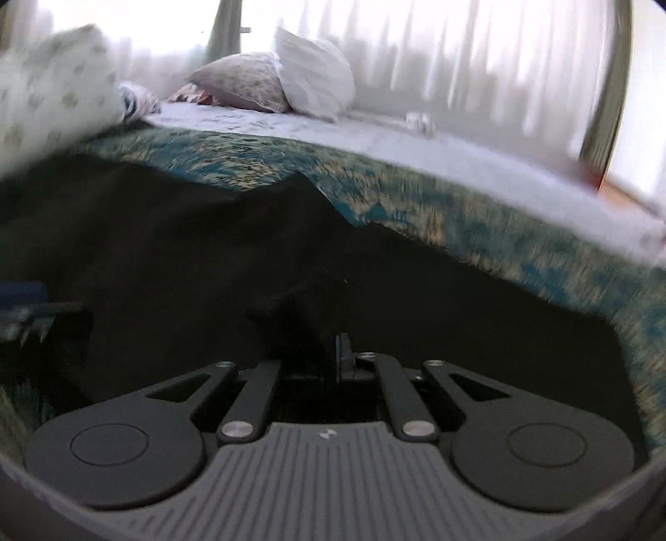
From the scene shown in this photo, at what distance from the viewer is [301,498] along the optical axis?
0.039 meters

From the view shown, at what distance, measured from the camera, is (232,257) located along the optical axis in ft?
0.717

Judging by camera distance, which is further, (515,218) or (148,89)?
(148,89)

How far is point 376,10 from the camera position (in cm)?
120.9

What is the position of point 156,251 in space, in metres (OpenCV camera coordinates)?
(-0.130, -0.011, 0.210)

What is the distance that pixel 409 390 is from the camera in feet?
0.240

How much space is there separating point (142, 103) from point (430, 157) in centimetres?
91.3

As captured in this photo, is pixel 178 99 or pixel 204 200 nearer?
pixel 204 200

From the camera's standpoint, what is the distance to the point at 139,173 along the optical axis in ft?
0.909

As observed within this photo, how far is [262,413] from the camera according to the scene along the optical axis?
0.062 m

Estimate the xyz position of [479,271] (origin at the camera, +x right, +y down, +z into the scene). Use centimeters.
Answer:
(13.5, 0.6, 25.6)

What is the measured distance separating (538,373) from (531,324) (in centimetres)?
5.1

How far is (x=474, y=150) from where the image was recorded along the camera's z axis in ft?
3.604

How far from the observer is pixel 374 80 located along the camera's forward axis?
4.623 feet

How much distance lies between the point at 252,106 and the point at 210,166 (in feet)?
2.378

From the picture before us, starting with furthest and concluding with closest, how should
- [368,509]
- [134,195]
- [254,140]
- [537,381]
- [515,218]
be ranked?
[254,140] → [515,218] → [134,195] → [537,381] → [368,509]

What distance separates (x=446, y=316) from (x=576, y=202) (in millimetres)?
942

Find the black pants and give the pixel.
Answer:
(300,308)
